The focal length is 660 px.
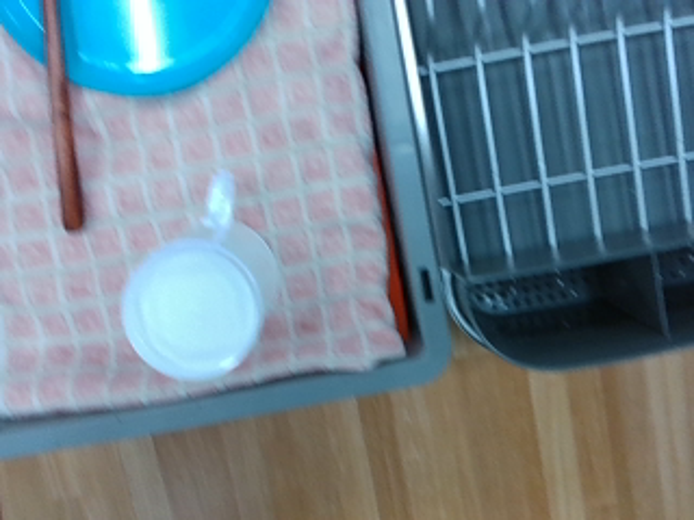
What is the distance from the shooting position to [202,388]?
1.280 ft

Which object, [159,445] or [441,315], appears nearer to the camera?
[441,315]

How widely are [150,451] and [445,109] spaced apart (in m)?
0.342

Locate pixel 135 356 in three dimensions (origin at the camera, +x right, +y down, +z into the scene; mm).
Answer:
(-136, 60, 408)

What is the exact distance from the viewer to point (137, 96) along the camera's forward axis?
15.21 inches

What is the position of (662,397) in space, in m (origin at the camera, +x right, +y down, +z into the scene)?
(0.235, 0.107, 0.516)

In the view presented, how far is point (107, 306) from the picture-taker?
40.6 centimetres

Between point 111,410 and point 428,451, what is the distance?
0.805ft

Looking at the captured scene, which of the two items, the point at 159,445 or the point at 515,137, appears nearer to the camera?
the point at 515,137

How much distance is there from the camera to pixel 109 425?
391 mm

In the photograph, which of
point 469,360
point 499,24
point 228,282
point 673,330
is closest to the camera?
point 228,282

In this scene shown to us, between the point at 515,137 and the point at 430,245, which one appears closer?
the point at 430,245

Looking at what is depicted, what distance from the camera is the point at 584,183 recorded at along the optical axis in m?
0.450

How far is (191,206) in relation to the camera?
392 mm

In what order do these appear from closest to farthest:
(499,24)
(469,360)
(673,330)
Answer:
(673,330)
(499,24)
(469,360)

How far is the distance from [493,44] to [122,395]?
0.322 m

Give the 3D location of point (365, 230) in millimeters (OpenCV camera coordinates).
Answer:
(4, -17, 392)

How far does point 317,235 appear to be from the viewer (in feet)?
1.306

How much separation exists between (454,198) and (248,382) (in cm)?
17.9

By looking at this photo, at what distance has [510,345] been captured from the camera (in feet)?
1.266

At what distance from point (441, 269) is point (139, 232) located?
0.590ft

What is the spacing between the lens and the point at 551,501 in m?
0.529

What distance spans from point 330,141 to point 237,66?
0.069 meters
